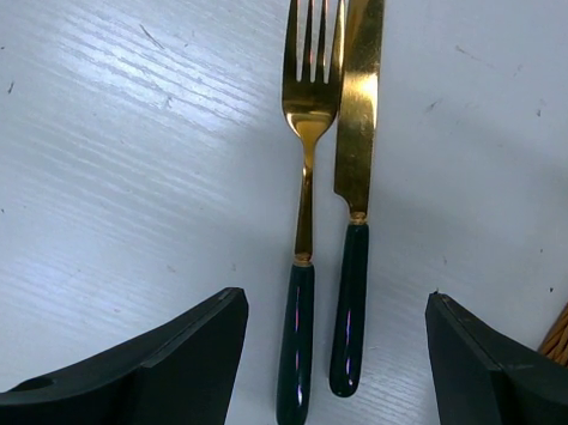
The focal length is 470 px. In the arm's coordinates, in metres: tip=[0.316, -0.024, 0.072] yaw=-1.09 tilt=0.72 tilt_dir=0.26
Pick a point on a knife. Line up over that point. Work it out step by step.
Knife: at (354, 184)
Going straight down, the gripper lands at: (313, 262)
Gap right in the image: about 0.018 m
Gap up in the image: about 0.033 m
Image right, in the arm's axes = (cos(yaw), sin(yaw)) = (cos(-1.09), sin(-1.09)) = (0.462, -0.887)
Image up, in the arm's axes = (-sin(yaw), cos(yaw)) = (0.887, 0.462)
Move = gap right * image right + gap up * image up = 0.018 * (0.462, -0.887) + 0.033 * (0.887, 0.462) = (0.038, -0.001) m
Goal = tip + move = (0.316, -0.024) + (0.038, -0.001) = (0.354, -0.025) m
Length of the move = sqrt(0.038^2 + (-0.001)^2) = 0.038 m
Lined up before the move (within 0.02 m)? 0.038 >= 0.02, so no
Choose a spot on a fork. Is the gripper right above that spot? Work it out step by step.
Fork: at (302, 196)
Going straight down, the gripper lands at: (313, 262)
Gap right in the image: about -0.004 m
Gap up in the image: about 0.028 m
Image right, in the arm's axes = (cos(yaw), sin(yaw)) = (cos(-1.09), sin(-1.09)) = (0.462, -0.887)
Image up, in the arm's axes = (-sin(yaw), cos(yaw)) = (0.887, 0.462)
Move = gap right * image right + gap up * image up = -0.004 * (0.462, -0.887) + 0.028 * (0.887, 0.462) = (0.023, 0.016) m
Goal = tip + move = (0.316, -0.024) + (0.023, 0.016) = (0.339, -0.008) m
Length of the move = sqrt(0.023^2 + 0.016^2) = 0.028 m
Lined up (within 0.02 m)? 0.028 >= 0.02, so no
